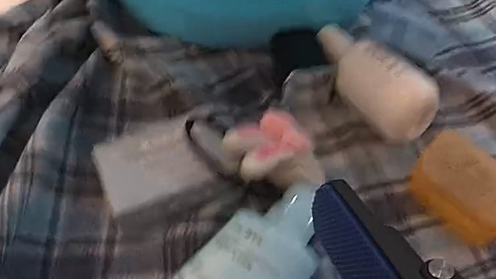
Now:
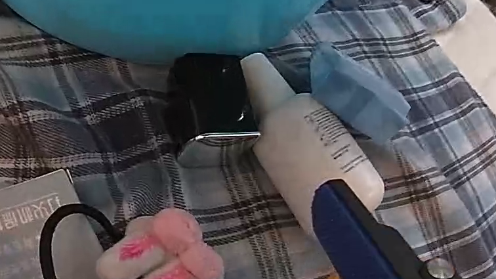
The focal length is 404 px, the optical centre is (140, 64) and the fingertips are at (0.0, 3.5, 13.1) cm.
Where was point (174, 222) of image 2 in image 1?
[273, 117]
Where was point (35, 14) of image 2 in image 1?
[171, 27]
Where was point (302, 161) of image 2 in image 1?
[370, 81]
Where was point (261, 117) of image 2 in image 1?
[336, 61]
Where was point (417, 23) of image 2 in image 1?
out of view
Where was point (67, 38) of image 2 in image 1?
[196, 40]
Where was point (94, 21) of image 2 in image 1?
[210, 22]
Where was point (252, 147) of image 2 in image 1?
[334, 83]
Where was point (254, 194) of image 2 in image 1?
[343, 122]
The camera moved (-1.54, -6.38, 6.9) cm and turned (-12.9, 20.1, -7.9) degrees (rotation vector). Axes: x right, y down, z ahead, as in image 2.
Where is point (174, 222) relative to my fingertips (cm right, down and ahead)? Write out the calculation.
In image 1: (273, 117)
Lens distortion: small
Corrected for the turn = (273, 117) rotated by (12.9, -20.1, 7.9) degrees = (124, 32)
Parallax in y = 32 - 222 = -190 px
Pixels from centre = 32 - 64 = -32 px
Depth = (focal length · move down - pixels from centre · move ahead) / parallax = (404 · (-6.38) - (-32) · 6.9) / (-190) = (-2577.52 - (-220.8)) / (-190) = -2356.72 / (-190) = 12.4 cm
Right of the camera ≈ 1.1 cm
Down from the camera ≈ 5.2 cm
Offset = (right, down, depth) - fingertips = (1.1, 5.2, 12.4) - (0.0, 3.5, 13.1) = (1.1, 1.7, -0.7) cm
Between the fingers? maybe
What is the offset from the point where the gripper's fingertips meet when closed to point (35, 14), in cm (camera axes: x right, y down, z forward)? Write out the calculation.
In image 1: (171, 27)
Lens distortion: small
Corrected for the turn = (171, 27) rotated by (12.9, -20.1, 7.9) degrees = (36, -77)
Parallax in y = -77 - 14 = -91 px
Pixels from centre = -77 - 64 = -141 px
Depth = (focal length · move down - pixels from centre · move ahead) / parallax = (404 · (-6.38) - (-141) · 6.9) / (-91) = (-2577.52 - (-972.9)) / (-91) = -1604.62 / (-91) = 17.6 cm
Right of the camera = (x - centre x) · depth / focal length = (35 - 140) · 17.6 / 404 = -4.6 cm
Down from the camera = (y - centre y) · depth / focal length = (14 - 64) · 17.6 / 404 = -2.2 cm
Offset = (right, down, depth) - fingertips = (-4.6, -2.2, 17.6) - (0.0, 3.5, 13.1) = (-4.6, -5.7, 4.5) cm
Between the fingers? no
